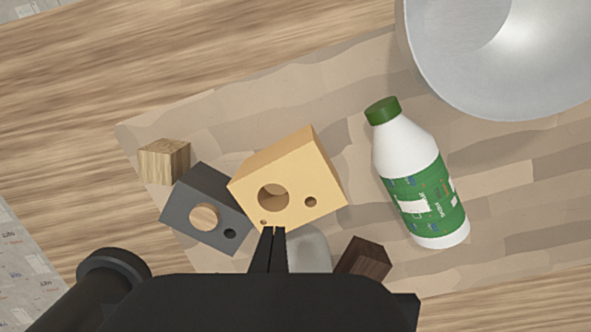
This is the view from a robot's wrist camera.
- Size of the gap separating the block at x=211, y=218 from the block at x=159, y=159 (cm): 0.4
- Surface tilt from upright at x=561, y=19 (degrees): 39
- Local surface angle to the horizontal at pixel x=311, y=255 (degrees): 90
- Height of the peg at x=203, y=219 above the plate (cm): 0.8
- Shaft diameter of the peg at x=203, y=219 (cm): 2.6
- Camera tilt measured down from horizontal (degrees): 69
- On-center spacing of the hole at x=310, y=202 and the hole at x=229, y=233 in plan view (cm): 9.1
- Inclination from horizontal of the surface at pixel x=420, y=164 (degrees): 7
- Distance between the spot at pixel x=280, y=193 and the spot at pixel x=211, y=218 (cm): 6.8
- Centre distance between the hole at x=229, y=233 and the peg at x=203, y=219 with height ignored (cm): 3.0
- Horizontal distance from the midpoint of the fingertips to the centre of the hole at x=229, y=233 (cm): 7.3
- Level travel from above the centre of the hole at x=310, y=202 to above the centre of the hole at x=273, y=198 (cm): 3.2
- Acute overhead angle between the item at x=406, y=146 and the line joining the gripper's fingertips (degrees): 58
